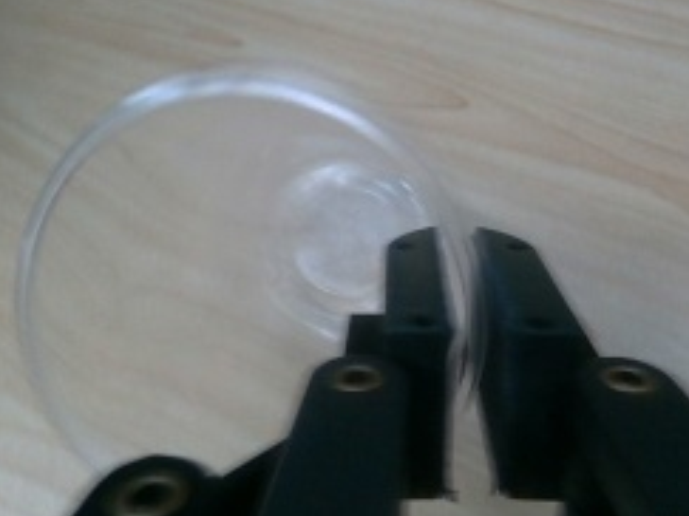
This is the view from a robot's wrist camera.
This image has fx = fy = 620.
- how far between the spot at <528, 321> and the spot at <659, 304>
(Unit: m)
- 0.109 meters
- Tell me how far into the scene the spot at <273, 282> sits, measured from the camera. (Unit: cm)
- 19.8 centimeters
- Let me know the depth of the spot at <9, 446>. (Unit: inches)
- 7.6 inches
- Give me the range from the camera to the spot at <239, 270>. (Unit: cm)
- 20.3 centimeters
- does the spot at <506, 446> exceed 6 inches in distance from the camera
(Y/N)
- N
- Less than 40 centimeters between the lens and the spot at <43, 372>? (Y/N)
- Y
